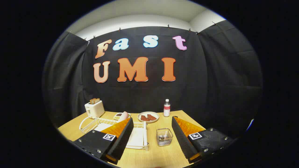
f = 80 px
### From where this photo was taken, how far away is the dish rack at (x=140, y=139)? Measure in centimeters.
32.3 centimeters

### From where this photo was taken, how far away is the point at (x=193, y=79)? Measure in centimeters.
77.9 centimeters

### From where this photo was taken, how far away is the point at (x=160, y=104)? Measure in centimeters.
80.8 centimeters

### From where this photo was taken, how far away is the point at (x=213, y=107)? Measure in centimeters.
67.3 centimeters

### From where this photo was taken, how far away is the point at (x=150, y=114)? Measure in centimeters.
68.2 centimeters

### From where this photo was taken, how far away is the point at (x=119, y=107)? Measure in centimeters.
80.4 centimeters

